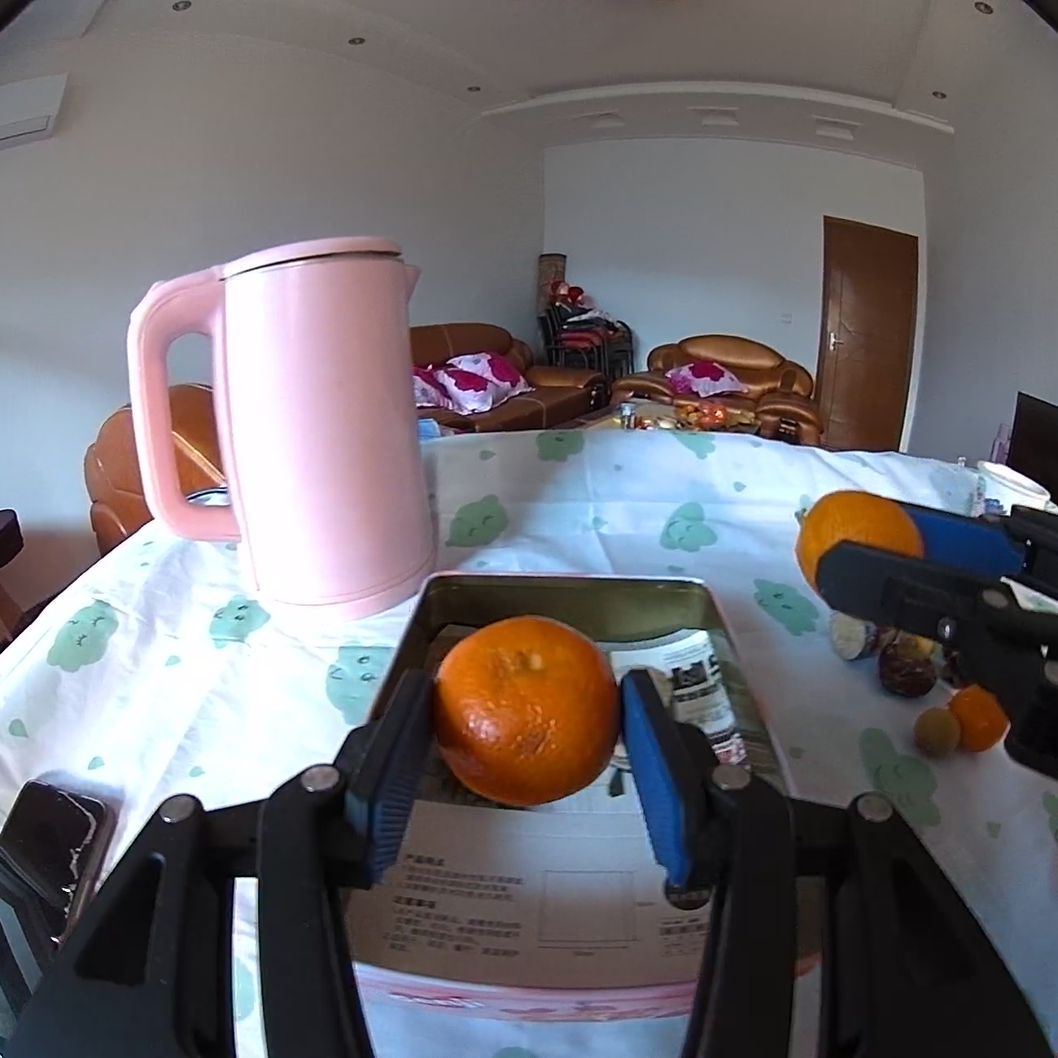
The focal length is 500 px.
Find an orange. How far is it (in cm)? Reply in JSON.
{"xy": [529, 714], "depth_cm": 10.2}
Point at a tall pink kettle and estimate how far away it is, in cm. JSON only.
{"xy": [307, 325], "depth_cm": 22.6}
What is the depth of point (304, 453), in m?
0.256
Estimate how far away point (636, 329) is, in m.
4.083
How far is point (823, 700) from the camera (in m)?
0.226
